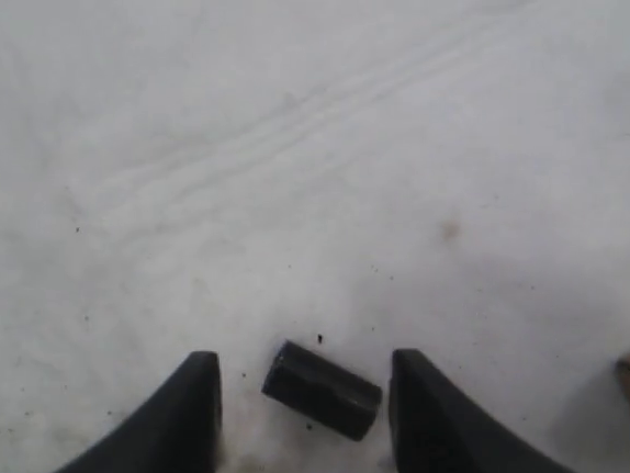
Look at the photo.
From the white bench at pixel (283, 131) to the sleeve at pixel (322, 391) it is 8.4 cm.
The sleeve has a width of 1.8 cm.
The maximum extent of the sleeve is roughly 3.6 cm.
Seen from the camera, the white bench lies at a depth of 17.6 cm.
